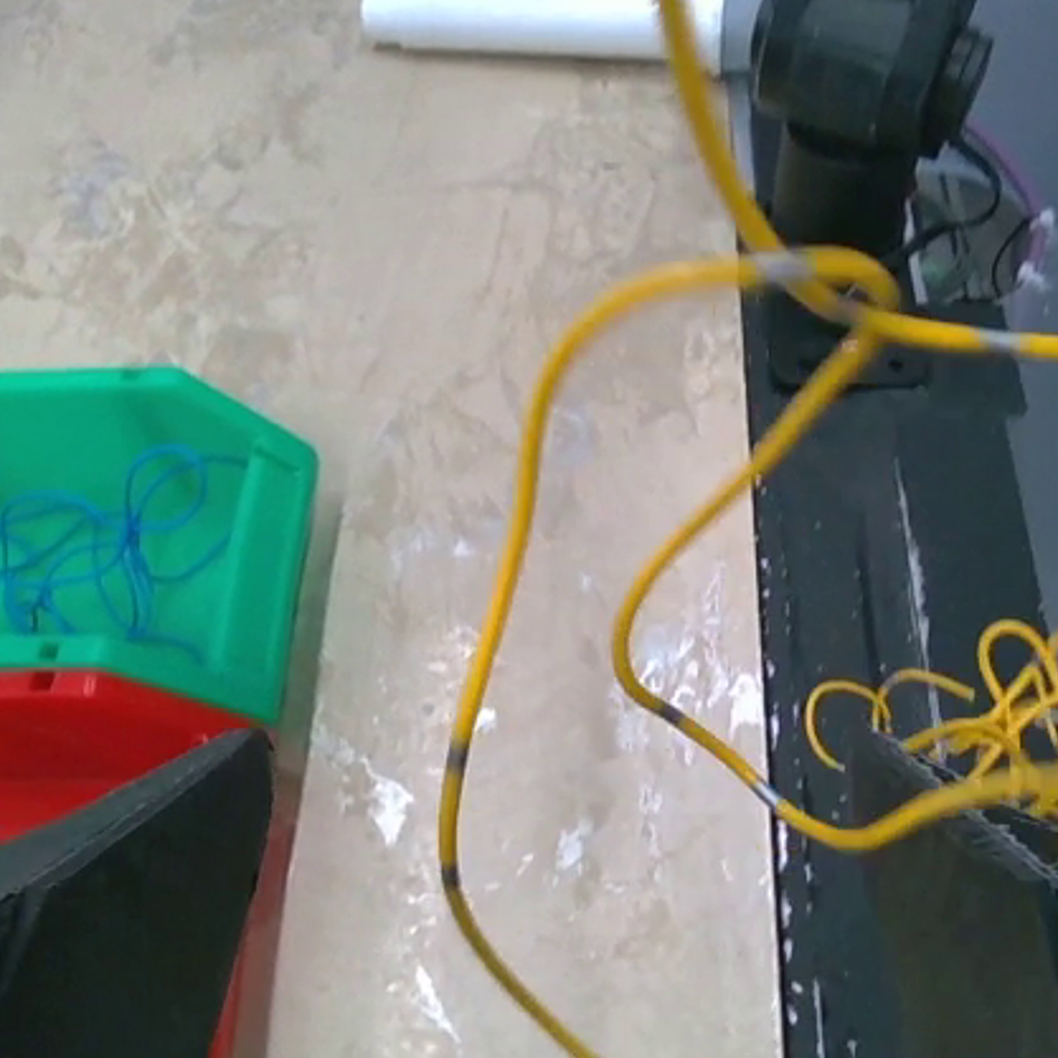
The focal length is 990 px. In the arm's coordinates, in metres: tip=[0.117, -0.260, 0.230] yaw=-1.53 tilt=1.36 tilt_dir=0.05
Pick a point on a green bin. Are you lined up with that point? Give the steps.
Green bin: at (252, 625)
Where the gripper would land, going straight down: (605, 982)
Error right in the picture ≈ -0.124 m
Error up in the picture ≈ 0.114 m
Picture right, in the arm's axes = (cos(yaw), sin(yaw)) = (cos(-1.53), sin(-1.53)) = (0.041, -0.999)
Picture up, in the arm's axes = (-sin(yaw), cos(yaw)) = (0.999, 0.041)
Move = error right × picture right + error up × picture up = -0.124 × (0.041, -0.999) + 0.114 × (0.999, 0.041) = (0.109, 0.129) m
Goal = tip + move = (0.117, -0.260) + (0.109, 0.129) = (0.226, -0.131) m
Length of the move = √(0.109² + 0.129²) = 0.169 m
Lined up (within 0.02 m)? 0.169 ≥ 0.02, so no
